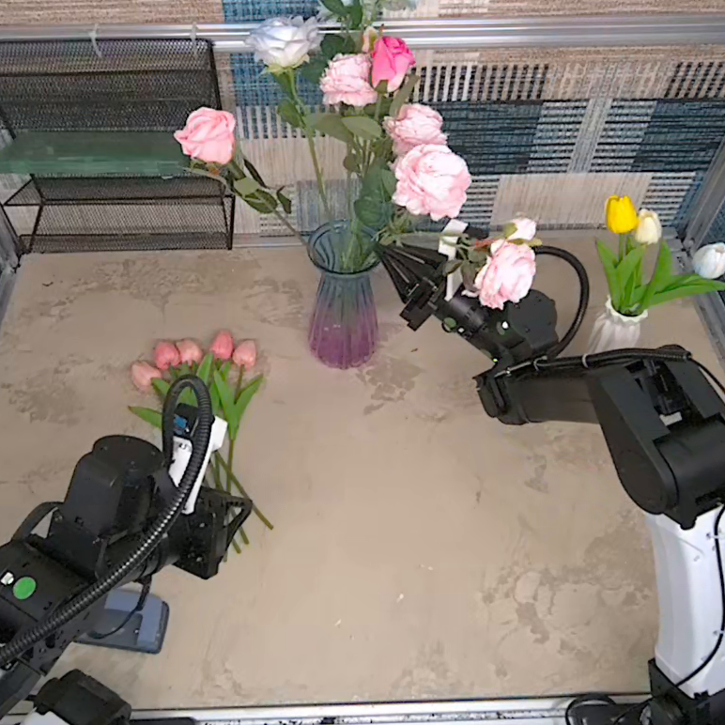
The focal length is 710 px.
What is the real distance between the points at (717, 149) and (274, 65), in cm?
76.2
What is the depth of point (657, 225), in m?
0.832
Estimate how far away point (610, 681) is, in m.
0.804
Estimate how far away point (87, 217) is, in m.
1.215
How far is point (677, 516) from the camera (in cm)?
58.1
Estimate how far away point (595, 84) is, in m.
1.059
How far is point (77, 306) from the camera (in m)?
1.157
